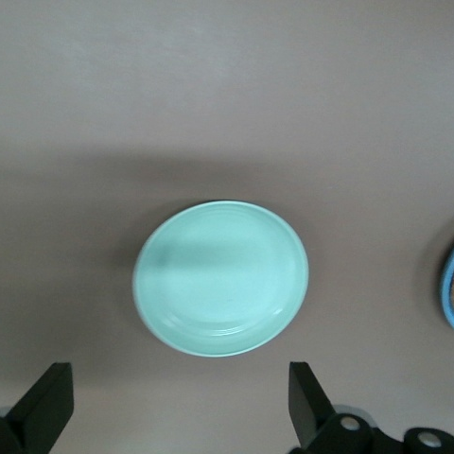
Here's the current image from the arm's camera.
The blue plate at x=219, y=276 — depth? Measure in mm. Leave out the unit.
=> 440
The blue plate at x=219, y=276 width? Measure in mm. Leave out the unit.
=> 208
